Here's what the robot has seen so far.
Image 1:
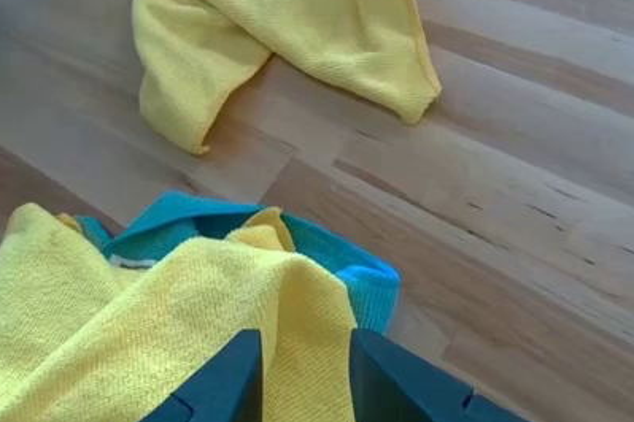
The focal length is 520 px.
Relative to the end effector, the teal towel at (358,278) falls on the right.
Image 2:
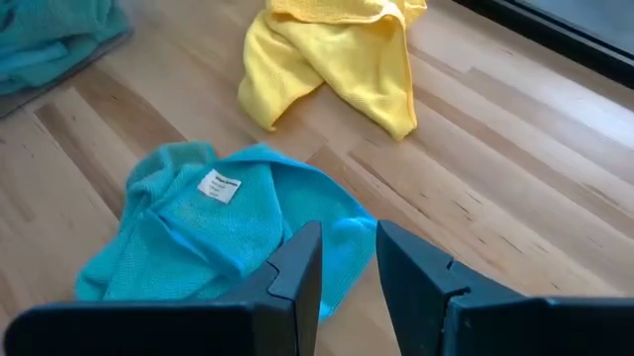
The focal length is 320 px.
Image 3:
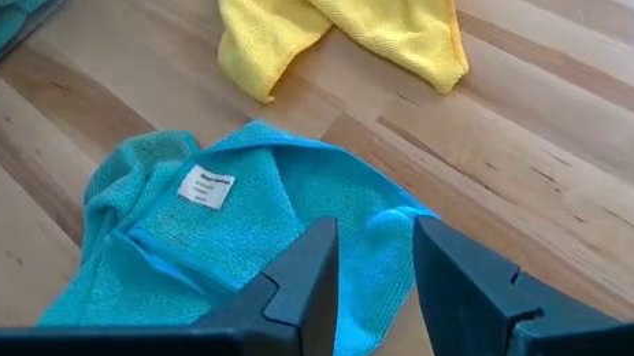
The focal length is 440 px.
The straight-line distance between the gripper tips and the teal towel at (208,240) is 15.3 cm.
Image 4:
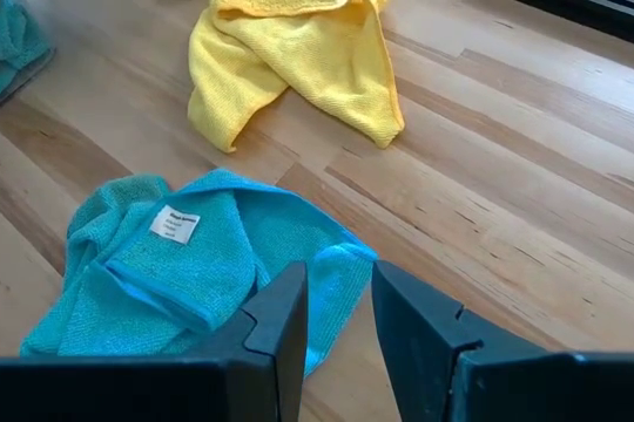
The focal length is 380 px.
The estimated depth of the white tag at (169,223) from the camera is 25.3 cm.
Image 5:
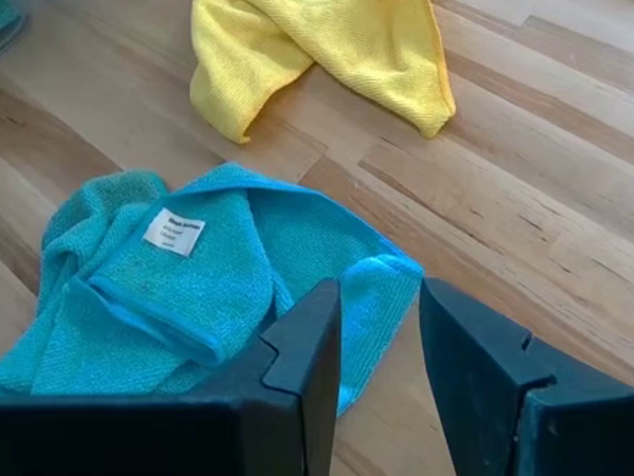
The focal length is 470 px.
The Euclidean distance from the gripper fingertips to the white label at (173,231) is 17.6 cm.
